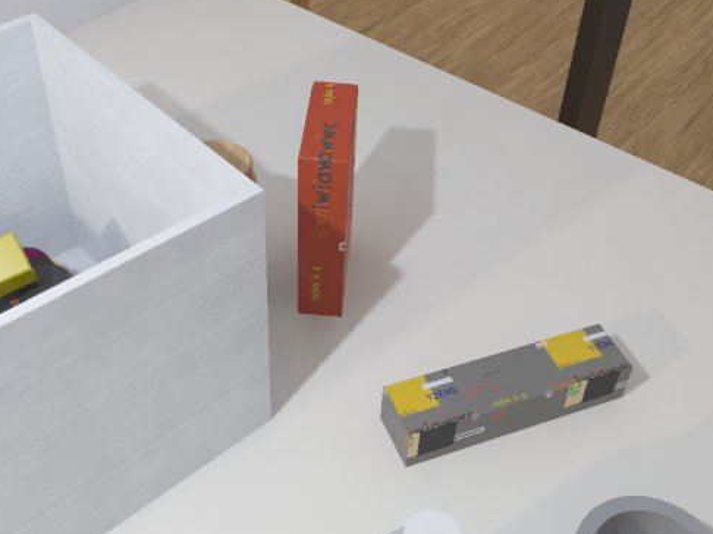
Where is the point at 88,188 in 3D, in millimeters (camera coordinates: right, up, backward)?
(-209, 61, -750)

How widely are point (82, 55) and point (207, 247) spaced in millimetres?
195

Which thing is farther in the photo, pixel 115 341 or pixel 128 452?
pixel 128 452

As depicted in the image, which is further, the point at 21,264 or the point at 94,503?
the point at 21,264

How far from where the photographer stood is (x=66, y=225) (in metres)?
0.810

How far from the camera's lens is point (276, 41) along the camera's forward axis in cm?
109.4

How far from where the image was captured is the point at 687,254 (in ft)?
2.827

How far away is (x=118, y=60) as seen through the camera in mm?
1050

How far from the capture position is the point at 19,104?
0.714 metres

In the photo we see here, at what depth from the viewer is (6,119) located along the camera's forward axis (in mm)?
713

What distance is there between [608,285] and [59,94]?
47.7cm

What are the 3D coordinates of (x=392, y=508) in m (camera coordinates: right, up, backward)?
(0.025, -0.167, -0.659)

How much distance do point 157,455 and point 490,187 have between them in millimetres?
439

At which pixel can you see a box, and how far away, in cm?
(326,197), 69.9 cm

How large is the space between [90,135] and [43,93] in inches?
2.36

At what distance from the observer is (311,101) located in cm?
72.6

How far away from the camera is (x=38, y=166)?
29.78 inches
